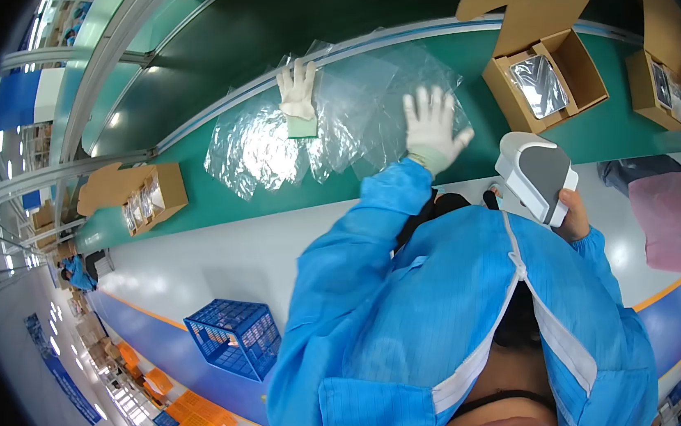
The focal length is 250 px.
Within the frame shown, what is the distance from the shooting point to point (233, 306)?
1.924m

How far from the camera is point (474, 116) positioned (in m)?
0.412

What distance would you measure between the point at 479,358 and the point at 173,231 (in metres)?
1.086

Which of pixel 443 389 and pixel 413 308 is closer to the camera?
pixel 443 389

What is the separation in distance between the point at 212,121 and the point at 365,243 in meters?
0.593

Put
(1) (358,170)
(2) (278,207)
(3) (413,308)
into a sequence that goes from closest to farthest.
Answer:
(3) (413,308) → (1) (358,170) → (2) (278,207)

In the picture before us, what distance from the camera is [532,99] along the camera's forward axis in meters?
1.706

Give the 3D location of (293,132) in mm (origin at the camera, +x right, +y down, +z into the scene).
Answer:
(-104, -178, 531)

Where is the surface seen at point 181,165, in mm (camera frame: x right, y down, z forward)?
(-541, -159, 725)

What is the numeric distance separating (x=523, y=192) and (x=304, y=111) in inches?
17.31

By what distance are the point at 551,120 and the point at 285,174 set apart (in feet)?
1.824

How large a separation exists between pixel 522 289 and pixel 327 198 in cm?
45.2

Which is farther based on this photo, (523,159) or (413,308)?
(523,159)

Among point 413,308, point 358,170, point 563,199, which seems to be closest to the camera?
point 413,308

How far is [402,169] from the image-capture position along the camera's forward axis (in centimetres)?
38.3

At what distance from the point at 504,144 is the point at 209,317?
2.250m

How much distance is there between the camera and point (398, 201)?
0.371 meters

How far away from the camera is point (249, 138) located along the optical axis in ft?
1.949

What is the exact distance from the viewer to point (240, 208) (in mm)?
668

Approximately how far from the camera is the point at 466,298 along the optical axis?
17.5 cm

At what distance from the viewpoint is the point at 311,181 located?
554mm

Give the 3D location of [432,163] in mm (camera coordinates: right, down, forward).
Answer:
(156, -86, 406)
